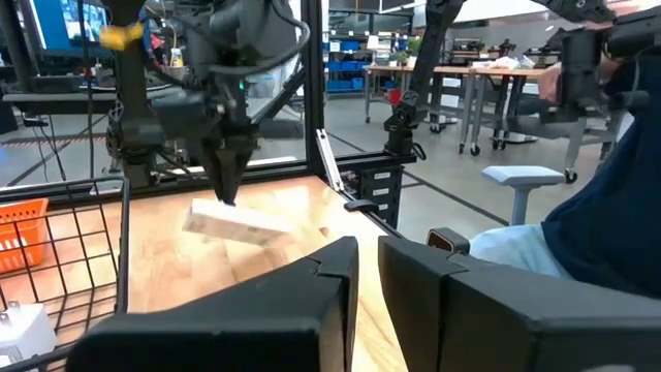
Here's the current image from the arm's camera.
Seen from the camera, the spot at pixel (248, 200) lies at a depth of 64 centimeters.
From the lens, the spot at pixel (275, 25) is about 31 centimeters away.
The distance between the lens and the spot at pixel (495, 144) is 427 centimeters.
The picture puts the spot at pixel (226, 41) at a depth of 31 centimeters.
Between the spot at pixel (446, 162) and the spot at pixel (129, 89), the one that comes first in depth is the spot at pixel (129, 89).
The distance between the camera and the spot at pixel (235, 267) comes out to 43 centimeters.
